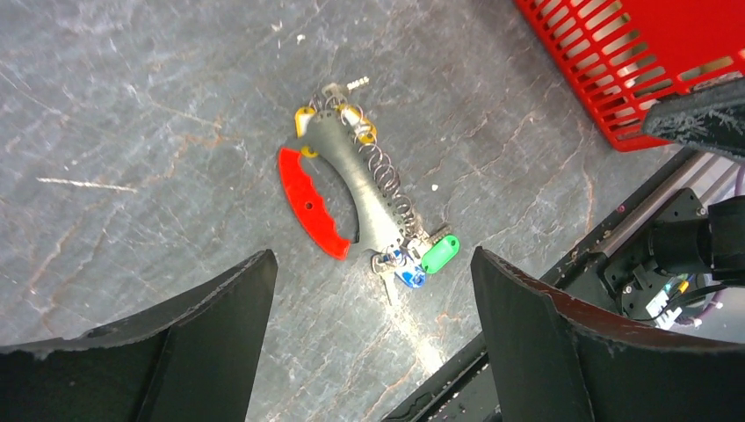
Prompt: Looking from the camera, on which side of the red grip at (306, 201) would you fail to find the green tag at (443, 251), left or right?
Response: Left

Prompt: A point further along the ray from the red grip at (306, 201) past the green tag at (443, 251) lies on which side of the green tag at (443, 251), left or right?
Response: Right

